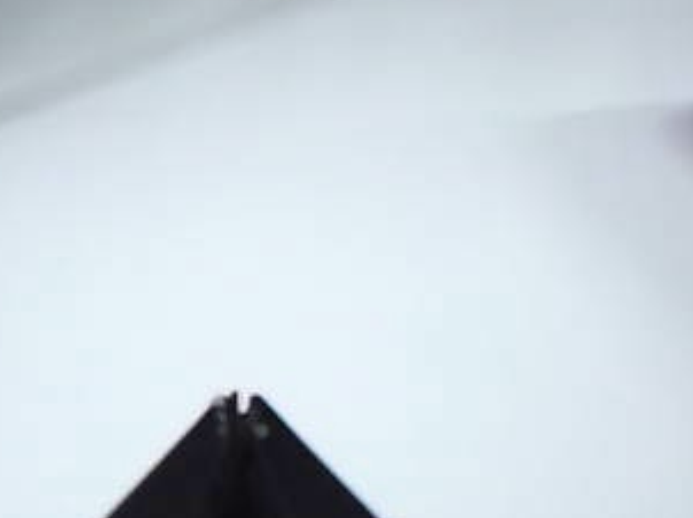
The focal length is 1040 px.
What's the depth to the spot at pixel (636,170)?

40.3 cm

Checking: how far is the spot at pixel (102,44) from my camera right now?

48.9 cm

Tell me the distance from the viewpoint to the spot at pixel (56,3).

53.0 cm

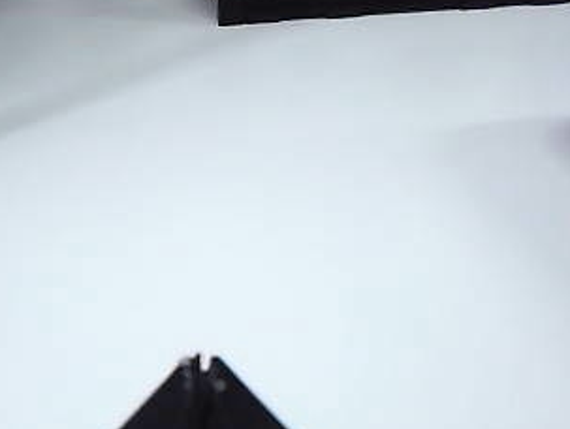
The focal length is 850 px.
What's the depth to the bare white table seen at (153,215)?

36.4 cm

Checking: how far is the spot at pixel (356,337) from my camera right now?

30.2 cm

Tell me the distance from the viewpoint to the spot at pixel (14,381).

27.6 cm

